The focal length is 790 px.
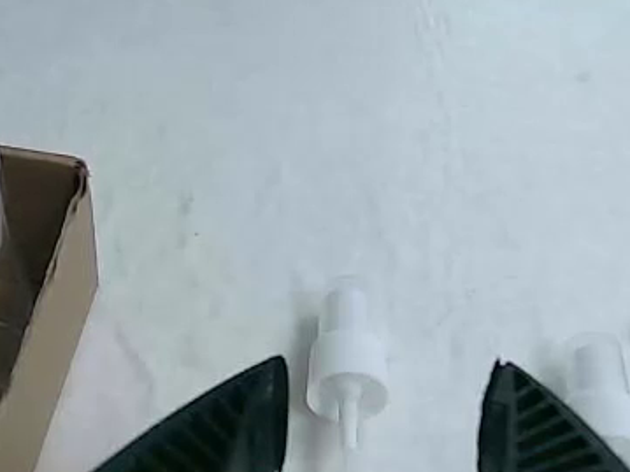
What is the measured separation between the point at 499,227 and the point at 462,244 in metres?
0.021

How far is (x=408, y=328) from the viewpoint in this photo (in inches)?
10.81

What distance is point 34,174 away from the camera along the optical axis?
230mm

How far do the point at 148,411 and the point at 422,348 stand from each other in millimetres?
94

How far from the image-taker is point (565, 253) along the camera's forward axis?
12.26 inches

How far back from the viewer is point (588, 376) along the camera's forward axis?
0.863 ft

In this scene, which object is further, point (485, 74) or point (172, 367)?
point (485, 74)

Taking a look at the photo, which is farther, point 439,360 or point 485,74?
point 485,74

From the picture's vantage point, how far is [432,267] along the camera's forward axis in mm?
295

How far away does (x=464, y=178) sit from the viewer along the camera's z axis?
0.333 m

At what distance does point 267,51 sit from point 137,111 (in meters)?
0.076

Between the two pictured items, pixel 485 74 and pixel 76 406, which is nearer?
pixel 76 406

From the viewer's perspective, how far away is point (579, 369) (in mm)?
268

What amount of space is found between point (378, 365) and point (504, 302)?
0.223 ft

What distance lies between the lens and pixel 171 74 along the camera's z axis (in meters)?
0.352

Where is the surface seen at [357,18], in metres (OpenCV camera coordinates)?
(0.022, -0.111, 0.407)

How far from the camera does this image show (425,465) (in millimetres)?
241

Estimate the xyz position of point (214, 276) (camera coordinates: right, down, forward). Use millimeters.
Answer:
(-35, 14, 277)

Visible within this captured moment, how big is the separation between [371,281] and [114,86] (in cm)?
14.3

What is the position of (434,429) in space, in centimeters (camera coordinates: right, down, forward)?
(3.8, 6.2, 25.0)

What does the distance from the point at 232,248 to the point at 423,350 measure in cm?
7.8
